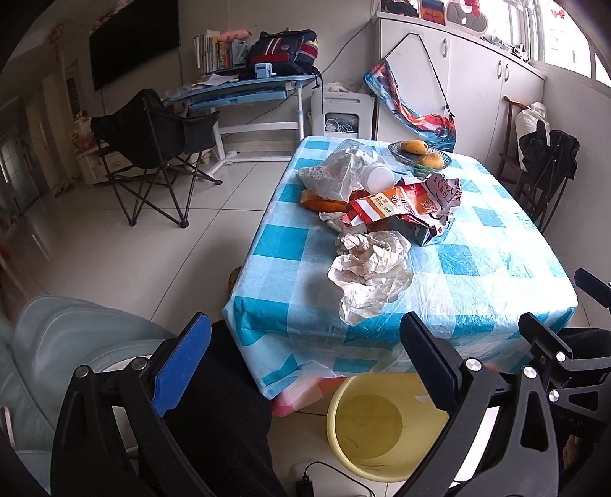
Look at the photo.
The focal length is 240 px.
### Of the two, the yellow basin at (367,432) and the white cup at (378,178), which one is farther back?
the yellow basin

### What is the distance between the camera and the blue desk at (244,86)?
~934mm

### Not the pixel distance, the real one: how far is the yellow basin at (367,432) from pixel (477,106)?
~1612mm

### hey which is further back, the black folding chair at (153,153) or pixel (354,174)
the black folding chair at (153,153)

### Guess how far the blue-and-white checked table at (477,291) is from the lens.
~206mm

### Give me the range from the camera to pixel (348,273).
~209mm

